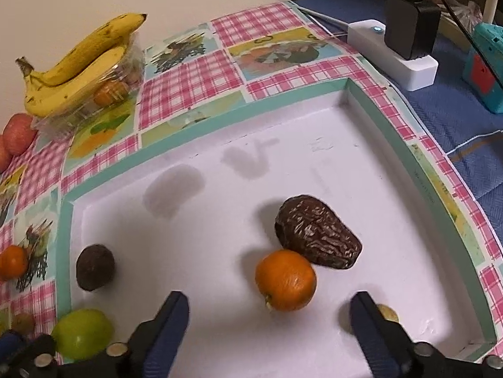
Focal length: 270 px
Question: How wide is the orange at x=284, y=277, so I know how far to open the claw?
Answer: about 1.2 inches

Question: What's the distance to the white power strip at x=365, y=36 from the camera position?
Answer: about 9.2 inches

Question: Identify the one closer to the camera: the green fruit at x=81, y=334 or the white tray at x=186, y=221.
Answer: the green fruit

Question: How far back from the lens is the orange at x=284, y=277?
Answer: about 5.5 inches

